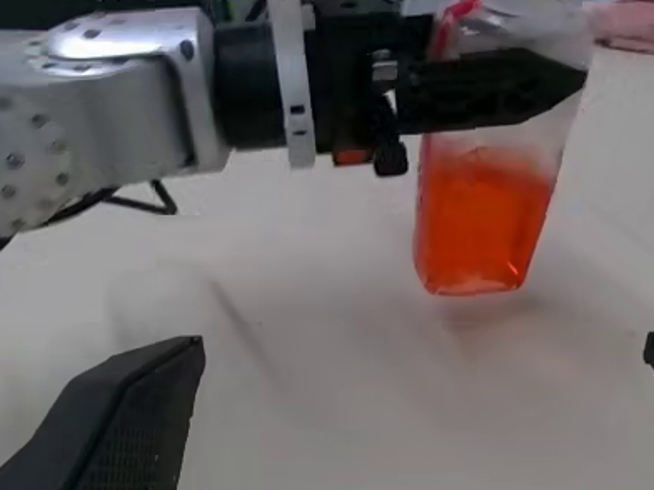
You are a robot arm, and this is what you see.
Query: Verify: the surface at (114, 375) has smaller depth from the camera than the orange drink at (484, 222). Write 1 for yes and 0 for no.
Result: 1
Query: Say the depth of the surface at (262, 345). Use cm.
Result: 33.7
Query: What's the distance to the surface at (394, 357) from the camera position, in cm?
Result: 31.9
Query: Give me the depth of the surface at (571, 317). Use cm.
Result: 32.9
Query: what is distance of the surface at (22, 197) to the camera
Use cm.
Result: 24.2
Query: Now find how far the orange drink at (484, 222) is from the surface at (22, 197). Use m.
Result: 0.189
